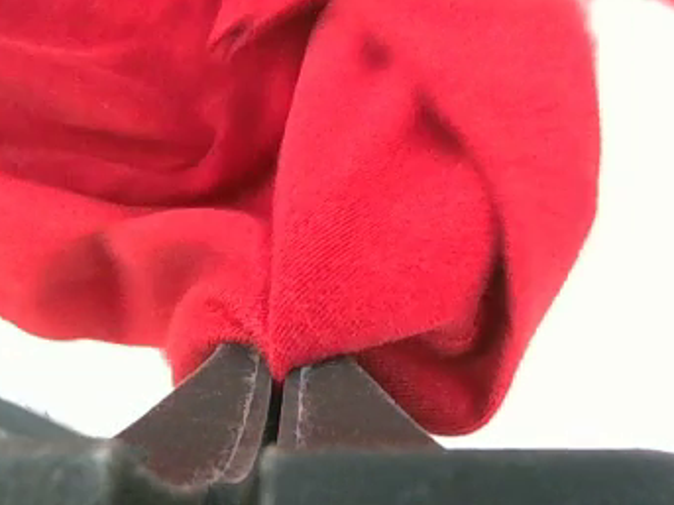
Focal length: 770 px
> What's the 3D distance the surface at <665, 122> to the surface at <378, 301>?
A. 29.9 centimeters B. 19.9 centimeters
A
> I'm wondering how far the surface at <617, 295> is from the surface at <635, 195>.
A. 11.0 centimeters B. 5.0 centimeters C. 2.3 centimeters
B
> From this vantage point, how far off is the surface at <260, 156>?
A. 33.0 centimeters B. 19.1 centimeters C. 98.1 centimeters D. 56.9 centimeters
B
> Check whether the distance from the camera to the surface at <635, 195> exceeds 20 centimeters.
A. Yes B. No
A
> How much distance lies between the surface at <600, 340> and the surface at <171, 89>, point to point?
A. 9.5 centimeters B. 46.7 centimeters C. 27.4 centimeters D. 16.1 centimeters
C
